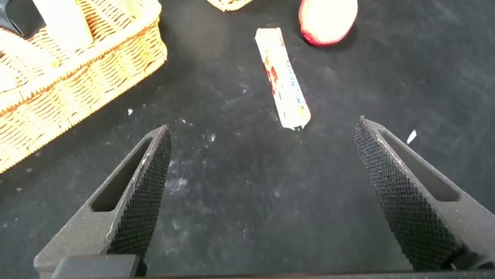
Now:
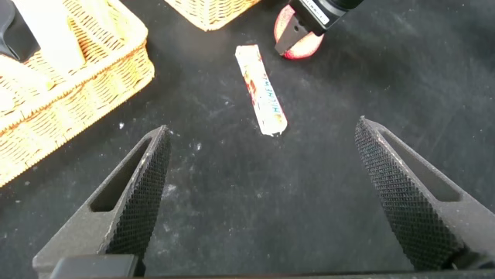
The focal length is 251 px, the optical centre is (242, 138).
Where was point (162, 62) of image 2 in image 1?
[176, 44]
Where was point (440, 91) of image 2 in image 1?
[482, 87]
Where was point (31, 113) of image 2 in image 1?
[31, 94]
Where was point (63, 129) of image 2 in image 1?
[67, 113]
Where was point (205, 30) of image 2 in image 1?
[223, 10]
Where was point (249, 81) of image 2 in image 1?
[270, 68]
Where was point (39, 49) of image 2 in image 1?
[44, 25]
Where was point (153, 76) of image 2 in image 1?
[166, 59]
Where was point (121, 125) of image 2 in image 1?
[130, 111]
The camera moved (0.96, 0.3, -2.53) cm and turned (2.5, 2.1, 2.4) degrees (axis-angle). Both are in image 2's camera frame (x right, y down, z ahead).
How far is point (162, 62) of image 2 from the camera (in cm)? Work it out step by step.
In image 1: (176, 44)
Lens distortion: small
With the camera's turn undone = (176, 44) rotated by (-2.5, -2.1, -2.4) degrees = (163, 58)
Disparity in y = 58 - 62 = -4 px, too small to triangulate
Depth ~ 32.9 cm
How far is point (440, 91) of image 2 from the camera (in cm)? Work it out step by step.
In image 1: (482, 87)
Lens distortion: small
With the camera's turn undone = (482, 87) rotated by (-2.5, -2.1, -2.4) degrees = (461, 90)
Disparity in x = 461 - 440 = 21 px
Pixels from centre = 461 - 242 = 219 px
Depth = (focal length * move right - pixels from centre * move ahead) / disparity = (251 * 0.96 - 219 * (-2.53)) / 21 = (240.96 - (-554.07)) / 21 = 795.03 / 21 = 37.9 cm
